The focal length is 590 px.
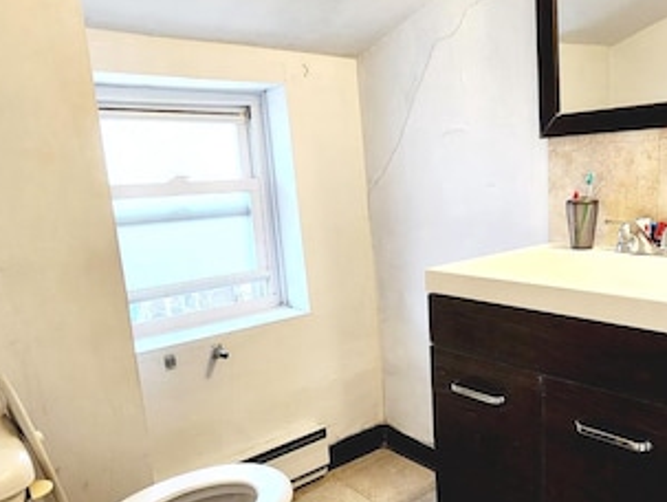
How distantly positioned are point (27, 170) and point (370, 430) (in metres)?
1.50

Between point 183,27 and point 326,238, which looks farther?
point 326,238

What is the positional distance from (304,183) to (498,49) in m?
0.80

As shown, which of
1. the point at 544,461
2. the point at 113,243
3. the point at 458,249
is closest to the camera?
the point at 544,461

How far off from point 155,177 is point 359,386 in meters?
1.04

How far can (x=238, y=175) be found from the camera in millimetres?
2235

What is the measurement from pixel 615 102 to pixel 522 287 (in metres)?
0.63

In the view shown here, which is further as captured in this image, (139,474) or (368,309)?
(368,309)

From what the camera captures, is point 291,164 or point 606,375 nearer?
point 606,375

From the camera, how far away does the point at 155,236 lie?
2080mm

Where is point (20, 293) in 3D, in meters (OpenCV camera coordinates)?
(-0.69, 0.11, 1.51)

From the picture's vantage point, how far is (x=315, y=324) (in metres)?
2.19

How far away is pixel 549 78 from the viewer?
4.99 feet

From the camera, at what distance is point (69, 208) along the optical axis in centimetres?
155

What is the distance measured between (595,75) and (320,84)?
0.98 metres

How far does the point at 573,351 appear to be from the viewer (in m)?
1.02

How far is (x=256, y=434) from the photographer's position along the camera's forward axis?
6.91ft

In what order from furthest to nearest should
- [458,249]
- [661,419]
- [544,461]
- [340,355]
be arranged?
[340,355] > [458,249] > [544,461] > [661,419]

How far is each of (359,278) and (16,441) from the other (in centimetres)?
135

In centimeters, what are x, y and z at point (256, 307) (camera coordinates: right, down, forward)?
(-26, 22, 227)

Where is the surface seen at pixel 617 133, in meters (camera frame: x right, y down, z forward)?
(0.72, -0.30, 1.42)

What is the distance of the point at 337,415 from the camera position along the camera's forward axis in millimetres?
2278

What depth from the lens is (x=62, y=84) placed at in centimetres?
152
